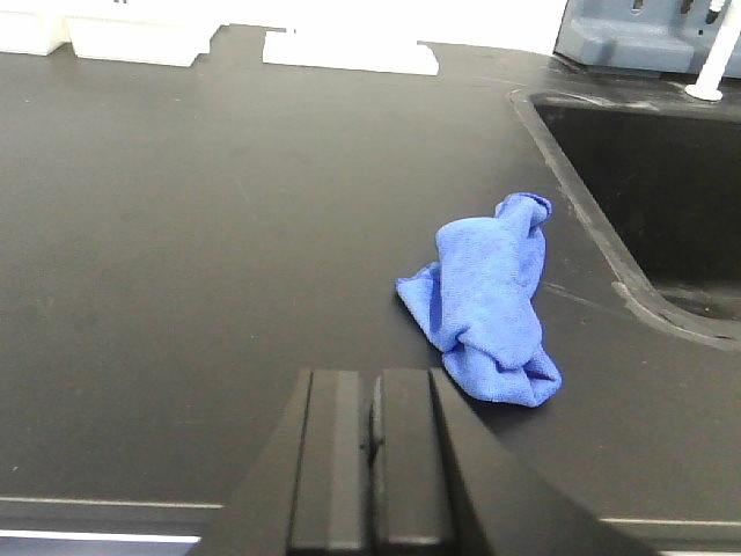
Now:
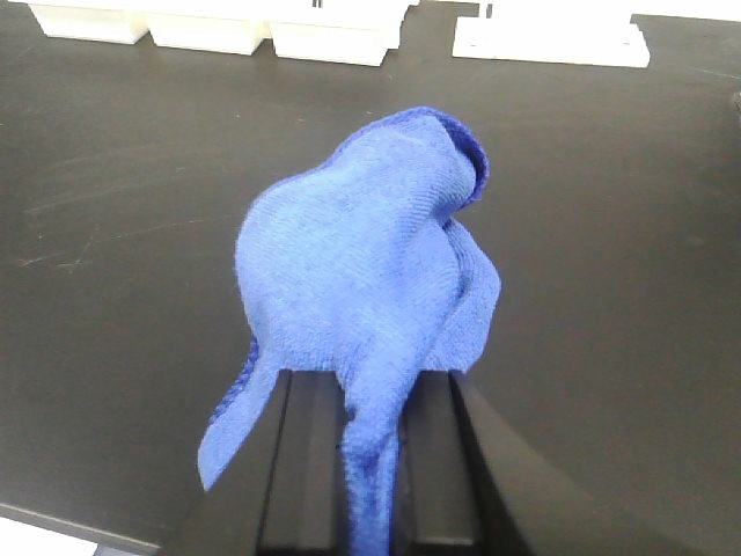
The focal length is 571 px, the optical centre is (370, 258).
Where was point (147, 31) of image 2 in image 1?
out of view
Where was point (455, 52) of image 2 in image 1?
[265, 59]
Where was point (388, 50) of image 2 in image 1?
[199, 54]
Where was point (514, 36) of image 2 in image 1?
[320, 46]
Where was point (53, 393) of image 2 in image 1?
out of view
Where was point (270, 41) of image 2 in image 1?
[69, 44]
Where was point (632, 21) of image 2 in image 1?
[420, 43]
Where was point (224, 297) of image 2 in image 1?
[4, 253]
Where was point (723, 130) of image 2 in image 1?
[502, 115]
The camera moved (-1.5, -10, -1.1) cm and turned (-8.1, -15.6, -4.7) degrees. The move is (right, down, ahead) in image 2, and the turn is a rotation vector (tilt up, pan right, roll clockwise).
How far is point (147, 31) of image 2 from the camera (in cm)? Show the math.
Match in image 1: out of view, so can't triangulate
Depth ~ 73.6 cm
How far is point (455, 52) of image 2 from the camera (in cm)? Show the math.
Match in image 1: (265, 59)
Lens distortion: small
With the camera's turn undone = (265, 59) rotated by (8.1, 15.6, 4.7) degrees = (441, -37)
Disparity in y = -37 - 52 = -89 px
Pixels from centre = -37 - 258 = -295 px
Depth = (focal length * move down - pixels from centre * move ahead) / disparity = (571 * (-10) - (-295) * (-1.1)) / (-89) = (-5710 - 324.5) / (-89) = -6034.5 / (-89) = 67.8 cm
